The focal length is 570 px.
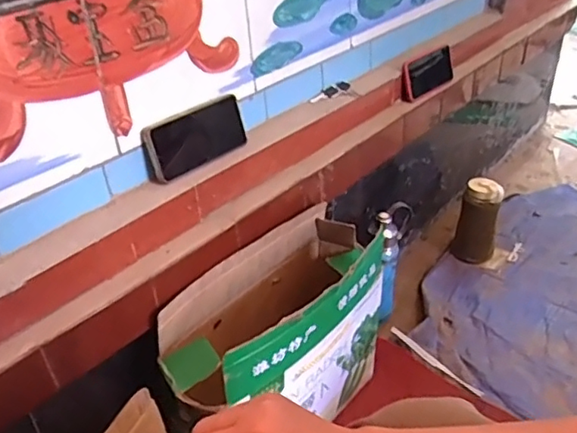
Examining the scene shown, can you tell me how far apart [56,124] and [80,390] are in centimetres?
34.4

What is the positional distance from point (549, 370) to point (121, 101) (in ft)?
2.829

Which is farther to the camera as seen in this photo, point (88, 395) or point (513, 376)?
point (513, 376)

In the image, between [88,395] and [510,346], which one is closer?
[88,395]

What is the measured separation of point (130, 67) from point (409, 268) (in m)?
0.858

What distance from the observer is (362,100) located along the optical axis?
3.283ft

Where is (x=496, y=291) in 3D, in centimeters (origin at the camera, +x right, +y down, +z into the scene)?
(44.2, 16.0, 122.0)

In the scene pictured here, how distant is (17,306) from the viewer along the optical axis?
2.029ft

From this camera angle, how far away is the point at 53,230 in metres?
0.680

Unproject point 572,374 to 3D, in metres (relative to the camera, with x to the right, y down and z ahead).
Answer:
(0.509, 0.282, 1.026)

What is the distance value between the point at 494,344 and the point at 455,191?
0.565 metres

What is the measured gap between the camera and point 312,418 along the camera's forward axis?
387mm

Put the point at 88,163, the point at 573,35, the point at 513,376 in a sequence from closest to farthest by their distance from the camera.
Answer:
the point at 88,163
the point at 513,376
the point at 573,35

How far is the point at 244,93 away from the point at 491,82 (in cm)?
129.3

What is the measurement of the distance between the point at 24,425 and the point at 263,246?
383 mm

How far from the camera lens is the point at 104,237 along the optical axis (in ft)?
2.218

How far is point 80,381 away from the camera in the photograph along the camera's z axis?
739 millimetres

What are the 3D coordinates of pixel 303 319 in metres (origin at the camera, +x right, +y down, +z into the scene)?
(0.018, 0.129, 0.718)

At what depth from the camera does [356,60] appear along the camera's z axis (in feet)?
3.363

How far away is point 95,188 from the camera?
2.299ft

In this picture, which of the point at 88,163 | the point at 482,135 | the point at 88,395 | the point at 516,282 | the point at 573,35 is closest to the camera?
the point at 88,163

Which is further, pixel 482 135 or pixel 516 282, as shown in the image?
pixel 482 135

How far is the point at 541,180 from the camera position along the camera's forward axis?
1.552m
